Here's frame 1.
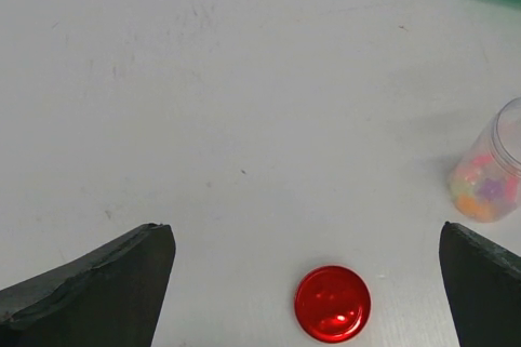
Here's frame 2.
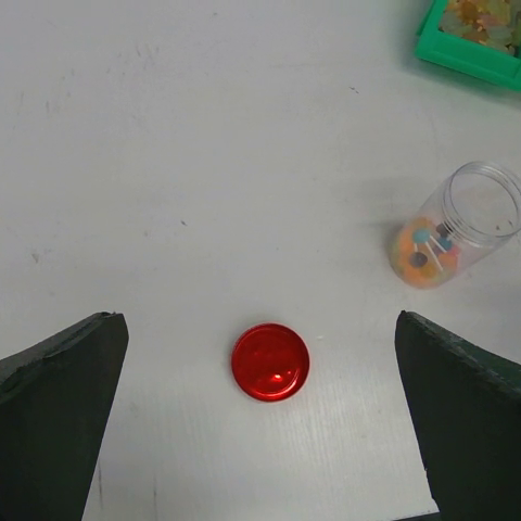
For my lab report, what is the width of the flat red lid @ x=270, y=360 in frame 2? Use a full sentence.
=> From the image, the width of the flat red lid @ x=270, y=360 in frame 2 is estimated at 0.067 meters.
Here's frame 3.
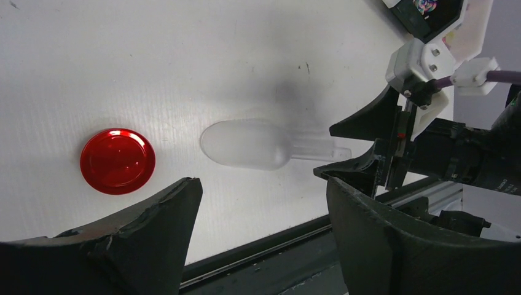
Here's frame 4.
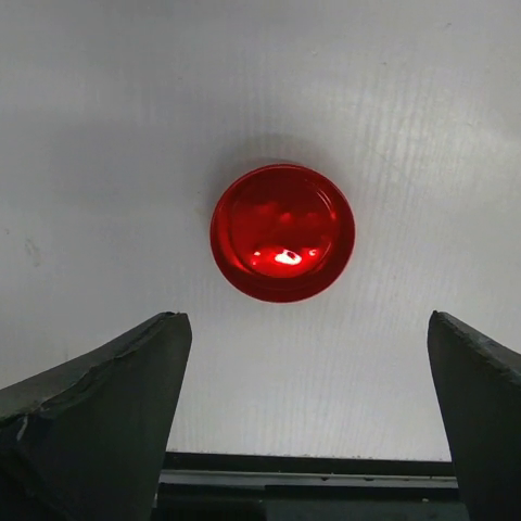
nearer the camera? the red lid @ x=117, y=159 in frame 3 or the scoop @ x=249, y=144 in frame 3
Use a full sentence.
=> Looking at the red lid @ x=117, y=159 in frame 3 and the scoop @ x=249, y=144 in frame 3, the camera sits closer to the red lid.
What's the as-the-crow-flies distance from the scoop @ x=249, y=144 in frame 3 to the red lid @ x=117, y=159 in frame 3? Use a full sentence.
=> The distance from the scoop @ x=249, y=144 in frame 3 to the red lid @ x=117, y=159 in frame 3 is 0.151 meters.
